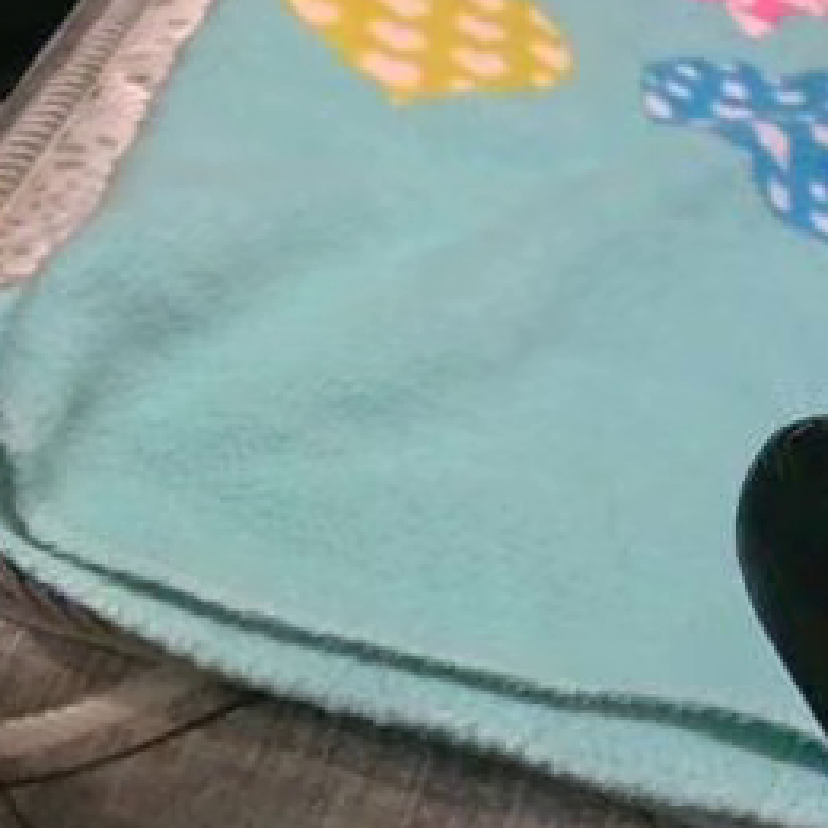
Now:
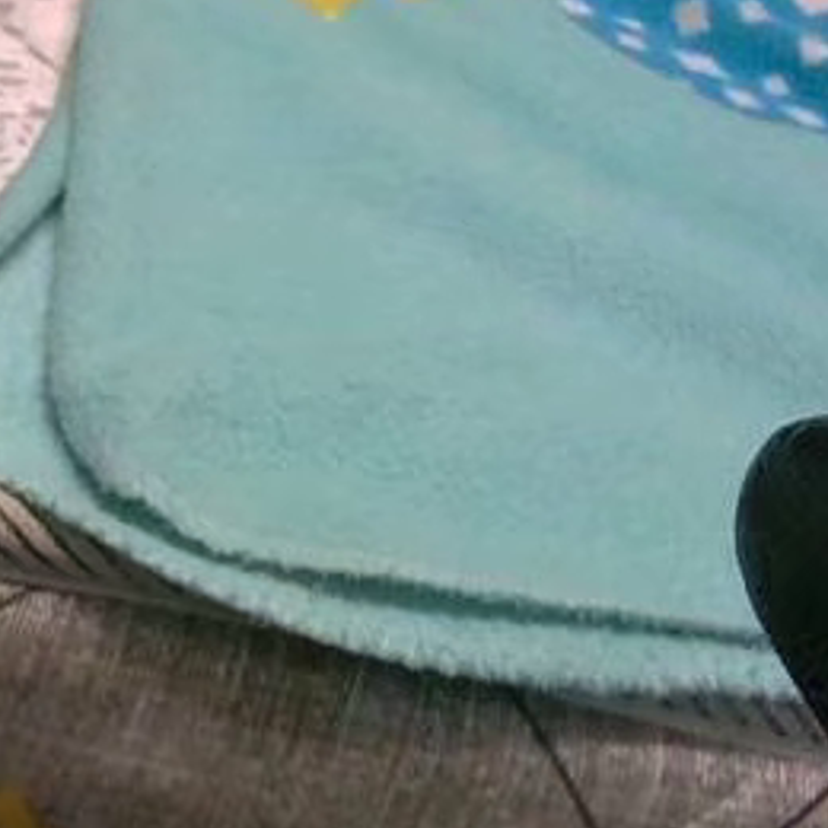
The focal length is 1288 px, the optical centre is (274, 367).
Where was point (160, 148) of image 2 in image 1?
[350, 282]
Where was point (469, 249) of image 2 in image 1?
[615, 392]
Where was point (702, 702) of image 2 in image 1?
out of view
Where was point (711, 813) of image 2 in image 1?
out of view
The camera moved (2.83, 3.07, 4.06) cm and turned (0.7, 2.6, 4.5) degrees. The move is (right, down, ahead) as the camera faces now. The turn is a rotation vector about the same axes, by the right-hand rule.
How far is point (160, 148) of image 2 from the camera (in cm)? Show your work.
Same point in image 1: (350, 282)
Lens distortion: small
With the camera's turn undone = (350, 282) rotated by (-0.7, -2.6, -4.5) degrees = (285, 295)
Shift in y = 295 - 148 = 147 px
Pixels from centre = 295 - 367 = -72 px
Depth = (focal length × move down - pixels from centre × move ahead) / shift = (1288 × 3.07 - (-72) × 4.06) / 147 = (3954.16 - (-292.32)) / 147 = 4246.48 / 147 = 28.9 cm
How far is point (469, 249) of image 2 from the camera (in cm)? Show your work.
Same point in image 1: (615, 392)
Lens distortion: small
With the camera's turn undone = (615, 392) rotated by (-0.7, -2.6, -4.5) degrees = (555, 383)
Shift in y = 383 - 249 = 134 px
Pixels from centre = 383 - 367 = 16 px
Depth = (focal length × move down - pixels from centre × move ahead) / shift = (1288 × 3.07 - 16 × 4.06) / 134 = (3954.16 - 64.96) / 134 = 3889.2 / 134 = 29.0 cm
